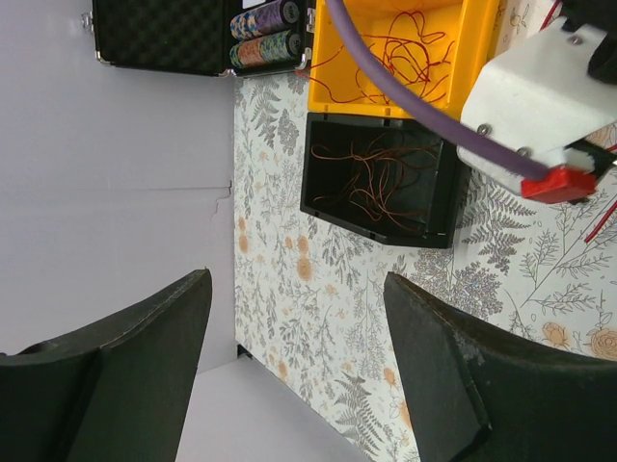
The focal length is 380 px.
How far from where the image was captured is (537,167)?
15.2 cm

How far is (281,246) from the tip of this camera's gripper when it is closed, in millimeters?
516

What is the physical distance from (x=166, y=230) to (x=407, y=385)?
2.228 ft

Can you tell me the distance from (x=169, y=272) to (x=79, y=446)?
71.8 cm

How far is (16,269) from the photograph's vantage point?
599mm

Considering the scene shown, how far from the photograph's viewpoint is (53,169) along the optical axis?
601 mm

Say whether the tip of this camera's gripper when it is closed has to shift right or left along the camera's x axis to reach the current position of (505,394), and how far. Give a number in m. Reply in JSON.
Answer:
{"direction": "right", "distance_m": 0.035}

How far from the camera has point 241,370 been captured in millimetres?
844

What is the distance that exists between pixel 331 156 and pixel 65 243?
1.570 feet

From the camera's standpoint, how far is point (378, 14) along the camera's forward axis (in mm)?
401

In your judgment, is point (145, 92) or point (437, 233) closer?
point (437, 233)

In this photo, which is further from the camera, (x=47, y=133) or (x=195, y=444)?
(x=195, y=444)

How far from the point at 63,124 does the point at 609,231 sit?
0.712 m

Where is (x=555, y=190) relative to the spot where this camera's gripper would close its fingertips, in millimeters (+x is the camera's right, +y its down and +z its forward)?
(104, -36, 1)

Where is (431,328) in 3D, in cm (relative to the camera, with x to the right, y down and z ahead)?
(3.3, 2.4, 9.6)

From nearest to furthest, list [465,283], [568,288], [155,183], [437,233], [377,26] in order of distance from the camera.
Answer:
[568,288] < [437,233] < [465,283] < [377,26] < [155,183]

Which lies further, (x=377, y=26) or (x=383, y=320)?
(x=383, y=320)

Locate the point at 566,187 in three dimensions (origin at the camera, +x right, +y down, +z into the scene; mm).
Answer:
(105, -19, 147)

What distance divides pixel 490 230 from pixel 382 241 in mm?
105

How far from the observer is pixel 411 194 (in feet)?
1.408

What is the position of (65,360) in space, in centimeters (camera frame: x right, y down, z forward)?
(-3.8, 2.1, 6.1)

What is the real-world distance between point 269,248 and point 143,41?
1.314ft

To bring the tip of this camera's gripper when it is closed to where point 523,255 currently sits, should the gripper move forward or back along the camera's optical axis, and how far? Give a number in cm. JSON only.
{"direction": "forward", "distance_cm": 19.4}

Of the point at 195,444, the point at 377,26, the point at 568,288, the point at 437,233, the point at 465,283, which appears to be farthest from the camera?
the point at 195,444

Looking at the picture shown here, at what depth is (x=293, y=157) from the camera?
0.603 m

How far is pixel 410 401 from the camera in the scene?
0.372 feet

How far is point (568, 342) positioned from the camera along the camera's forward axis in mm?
322
